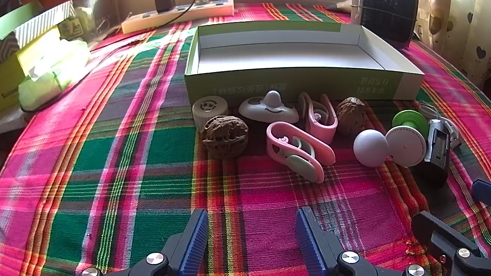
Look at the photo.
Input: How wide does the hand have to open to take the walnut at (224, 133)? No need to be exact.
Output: 0.03 meters
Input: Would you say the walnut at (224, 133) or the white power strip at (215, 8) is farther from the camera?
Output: the white power strip
